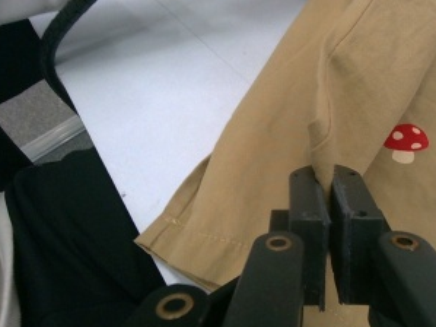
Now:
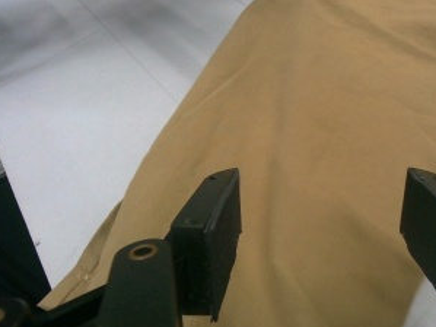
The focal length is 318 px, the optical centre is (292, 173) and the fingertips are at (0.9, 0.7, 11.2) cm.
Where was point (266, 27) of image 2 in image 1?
[332, 6]
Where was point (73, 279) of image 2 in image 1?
[162, 222]
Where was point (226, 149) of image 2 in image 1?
[299, 108]
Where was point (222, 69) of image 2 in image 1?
[293, 44]
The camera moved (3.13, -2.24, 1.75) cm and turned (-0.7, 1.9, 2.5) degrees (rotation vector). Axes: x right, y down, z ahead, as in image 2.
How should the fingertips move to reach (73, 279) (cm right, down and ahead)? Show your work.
Match in image 1: (162, 222)
Lens distortion: small
Without the rotation = (162, 222) rotated by (0.7, -1.9, -2.5) degrees = (152, 225)
Shift in x = 152 − 73 = 79 px
Pixels from centre = 152 − 292 = -140 px
Depth = (focal length × move right − pixels from centre × move ahead) / shift = (318 × 3.13 − (-140) × 1.75) / 79 = (995.34 − (-245)) / 79 = 1240.34 / 79 = 15.7 cm
Right of the camera = (x − centre x) × depth / focal length = (73 − 292) × 15.7 / 318 = -10.8 cm
Down from the camera = (y − centre y) × depth / focal length = (279 − 173) × 15.7 / 318 = 5.2 cm
Offset = (right, down, depth) − fingertips = (-10.8, 5.2, 15.7) − (0.9, 0.7, 11.2) = (-11.7, 4.5, 4.5) cm
Between the fingers? no
